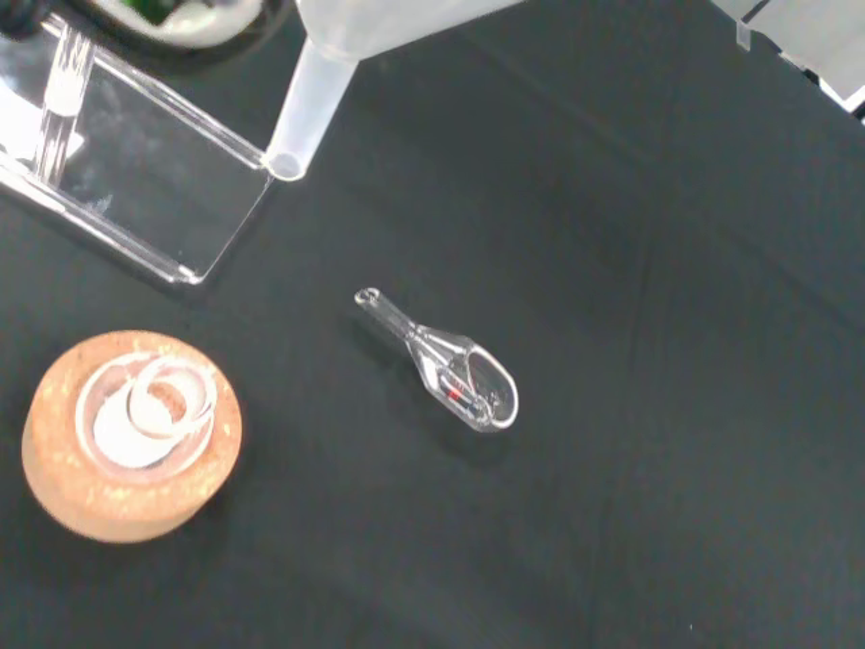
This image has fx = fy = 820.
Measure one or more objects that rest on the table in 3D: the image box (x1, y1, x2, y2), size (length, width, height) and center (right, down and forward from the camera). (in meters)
round wooden holder: [22, 331, 242, 542], [0.076, 0.076, 0.035], [-0.121, 0.046, 0.331] m

